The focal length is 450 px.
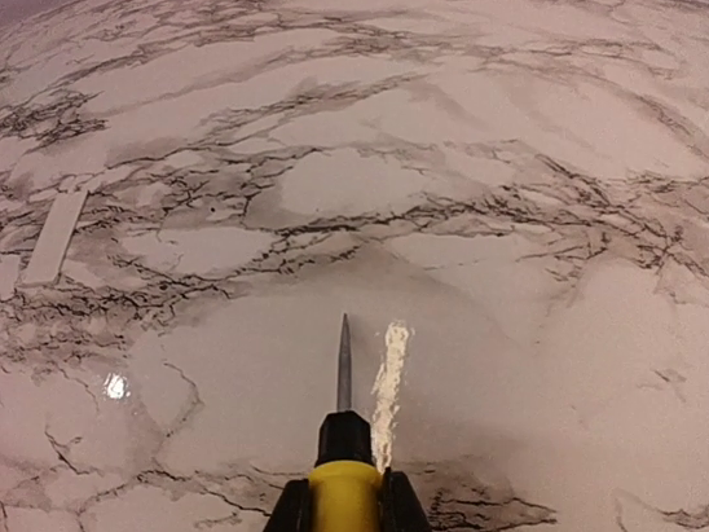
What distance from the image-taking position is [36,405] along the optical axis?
144 millimetres

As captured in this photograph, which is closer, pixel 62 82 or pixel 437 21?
pixel 437 21

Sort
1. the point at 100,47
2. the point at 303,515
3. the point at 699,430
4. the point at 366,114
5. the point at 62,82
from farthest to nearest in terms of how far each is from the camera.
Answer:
the point at 100,47
the point at 62,82
the point at 366,114
the point at 699,430
the point at 303,515

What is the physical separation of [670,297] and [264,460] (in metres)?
0.165

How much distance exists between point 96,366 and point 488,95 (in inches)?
9.19

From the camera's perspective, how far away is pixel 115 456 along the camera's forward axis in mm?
133

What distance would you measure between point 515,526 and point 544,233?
112 millimetres

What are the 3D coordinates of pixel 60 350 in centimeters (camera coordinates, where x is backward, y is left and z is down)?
(-15.9, 12.5, 3.6)

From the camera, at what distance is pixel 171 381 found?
0.487 feet

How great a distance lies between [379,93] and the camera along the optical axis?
0.765ft

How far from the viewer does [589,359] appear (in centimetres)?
14.0

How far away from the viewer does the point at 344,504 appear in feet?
0.270

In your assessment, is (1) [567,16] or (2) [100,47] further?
(2) [100,47]

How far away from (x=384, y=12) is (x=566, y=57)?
136 mm

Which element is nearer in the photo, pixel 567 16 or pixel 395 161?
pixel 395 161

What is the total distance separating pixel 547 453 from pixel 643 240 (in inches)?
4.07

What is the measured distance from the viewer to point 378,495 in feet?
0.286

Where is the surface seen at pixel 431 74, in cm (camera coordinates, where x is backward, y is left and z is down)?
(-24.2, -4.6, -11.1)

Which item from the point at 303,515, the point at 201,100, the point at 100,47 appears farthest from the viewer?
the point at 100,47

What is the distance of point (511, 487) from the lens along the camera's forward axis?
4.72 inches

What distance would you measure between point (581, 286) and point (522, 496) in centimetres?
8.1

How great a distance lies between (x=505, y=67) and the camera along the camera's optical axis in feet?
0.797

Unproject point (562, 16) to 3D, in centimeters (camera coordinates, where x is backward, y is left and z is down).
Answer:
(-28.6, -16.4, -19.4)
